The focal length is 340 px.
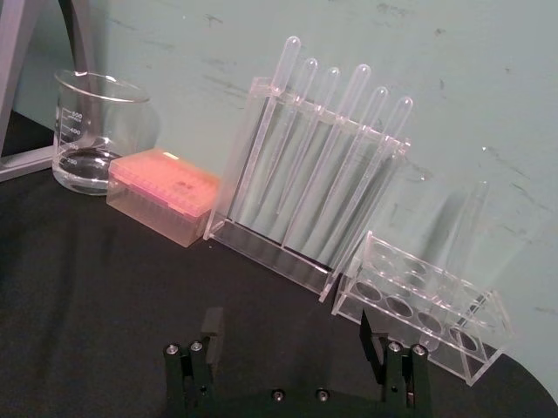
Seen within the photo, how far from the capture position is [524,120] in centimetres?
32.0

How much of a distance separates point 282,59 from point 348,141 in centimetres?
11.2

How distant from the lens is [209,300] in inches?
12.57

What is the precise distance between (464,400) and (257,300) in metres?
0.215

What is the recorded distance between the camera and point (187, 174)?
41.1 cm

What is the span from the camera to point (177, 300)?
1.001 feet

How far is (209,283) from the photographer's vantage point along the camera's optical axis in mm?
339

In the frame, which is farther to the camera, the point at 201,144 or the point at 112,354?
the point at 201,144

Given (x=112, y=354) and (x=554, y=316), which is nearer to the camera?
(x=112, y=354)

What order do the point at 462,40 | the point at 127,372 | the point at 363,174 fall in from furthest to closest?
the point at 363,174
the point at 462,40
the point at 127,372

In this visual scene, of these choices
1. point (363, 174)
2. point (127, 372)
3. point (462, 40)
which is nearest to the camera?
point (127, 372)

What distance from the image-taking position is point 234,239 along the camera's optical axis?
41.1cm

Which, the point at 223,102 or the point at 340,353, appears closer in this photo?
the point at 340,353

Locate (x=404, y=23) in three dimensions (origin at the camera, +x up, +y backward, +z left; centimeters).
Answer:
(17.7, -32.3, -12.2)

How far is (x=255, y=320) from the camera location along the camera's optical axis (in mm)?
316

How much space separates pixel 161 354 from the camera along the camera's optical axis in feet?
0.841

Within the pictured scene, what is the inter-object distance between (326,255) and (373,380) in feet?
0.533

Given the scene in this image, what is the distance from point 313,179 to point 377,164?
76 mm

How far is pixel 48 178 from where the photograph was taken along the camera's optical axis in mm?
391

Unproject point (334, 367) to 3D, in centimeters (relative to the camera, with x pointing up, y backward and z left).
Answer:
(-14.0, -30.2, -5.1)

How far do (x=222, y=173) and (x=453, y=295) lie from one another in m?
0.310

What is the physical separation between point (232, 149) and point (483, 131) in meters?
0.272

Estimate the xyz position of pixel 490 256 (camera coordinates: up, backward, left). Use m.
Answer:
(-0.052, -0.374, -0.234)
